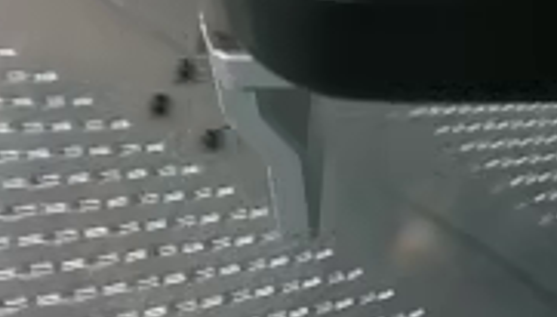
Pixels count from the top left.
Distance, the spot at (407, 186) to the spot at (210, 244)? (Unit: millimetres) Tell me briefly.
roughly 138 mm

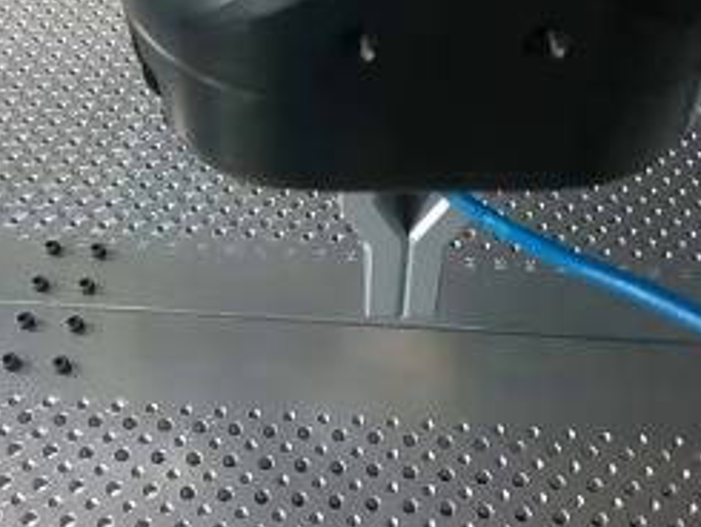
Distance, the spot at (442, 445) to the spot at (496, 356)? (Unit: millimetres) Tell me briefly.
roughly 69 mm

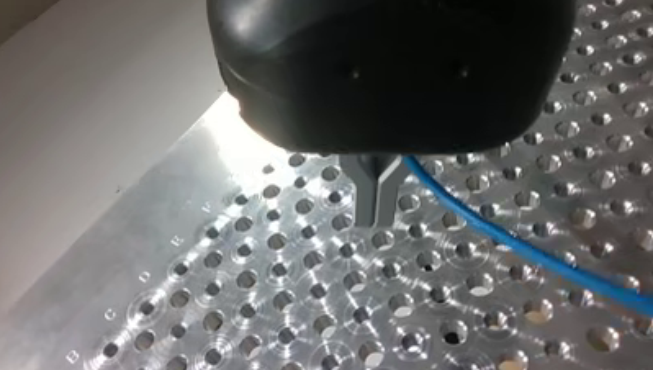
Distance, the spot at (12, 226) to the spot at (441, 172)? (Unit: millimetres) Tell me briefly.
roughly 1453 mm

